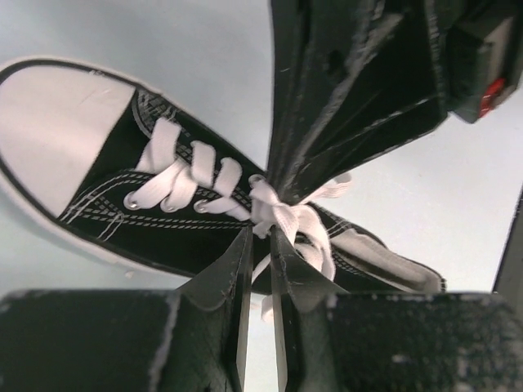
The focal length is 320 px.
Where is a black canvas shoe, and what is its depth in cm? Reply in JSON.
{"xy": [106, 162], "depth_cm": 14.3}
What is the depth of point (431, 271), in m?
0.18
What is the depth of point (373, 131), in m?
0.13
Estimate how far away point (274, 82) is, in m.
0.12
